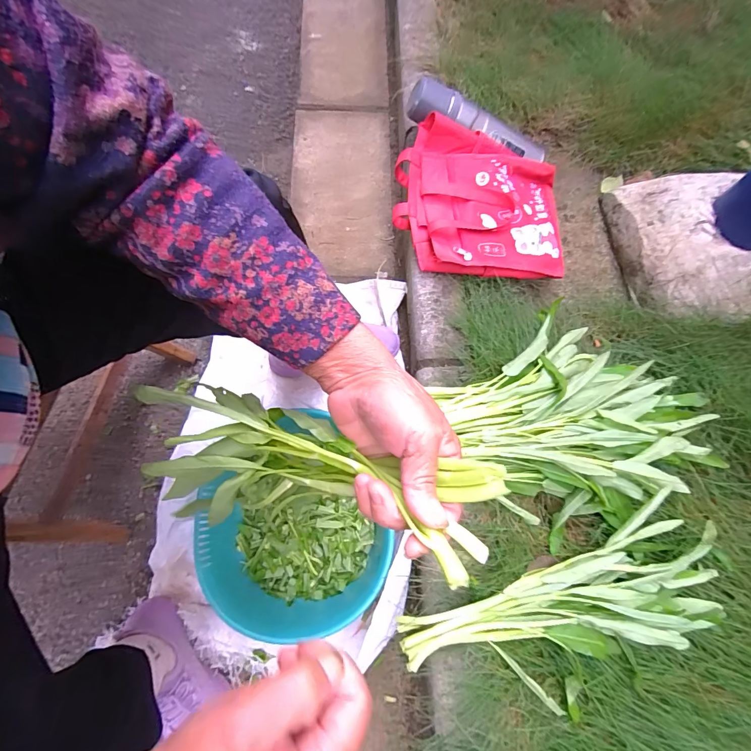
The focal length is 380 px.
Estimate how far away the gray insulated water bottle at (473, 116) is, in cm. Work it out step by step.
Endpoints: (409, 93), (544, 160)
True span ≈ 28.4 cm
Apparent span = √((544 − 409)² + (160 − 93)²) = 151 px
Distance from the camera = focal length × true span / apparent span = 380 × 28.4 / 151 = 71.5 cm
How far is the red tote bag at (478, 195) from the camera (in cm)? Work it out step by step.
Endpoints: (392, 219), (558, 219)
True span ≈ 29.6 cm
Apparent span = 558 − 392 = 166 px
Distance from the camera = focal length × true span / apparent span = 380 × 29.6 / 166 = 67.8 cm
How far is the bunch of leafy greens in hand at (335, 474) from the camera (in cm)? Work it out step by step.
Endpoints: (137, 393), (508, 493)
True span ≈ 28.6 cm
Apparent span = √((508 − 137)² + (493 − 393)²) = 384 px
Distance from the camera = focal length × true span / apparent span = 380 × 28.6 / 384 = 28.3 cm
